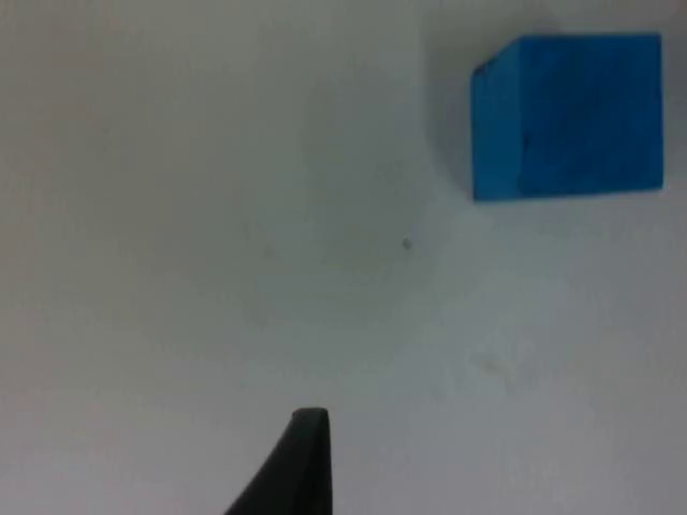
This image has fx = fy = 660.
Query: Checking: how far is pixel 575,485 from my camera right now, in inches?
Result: Approx. 10.7 in.
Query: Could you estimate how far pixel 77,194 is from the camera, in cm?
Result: Approx. 23.8 cm.
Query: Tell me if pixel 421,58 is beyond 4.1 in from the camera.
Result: Yes.
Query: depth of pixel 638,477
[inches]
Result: Approx. 10.9 in.
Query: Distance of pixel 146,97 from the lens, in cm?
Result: Approx. 24.2 cm.
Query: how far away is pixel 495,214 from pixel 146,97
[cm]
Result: Approx. 14.0 cm.
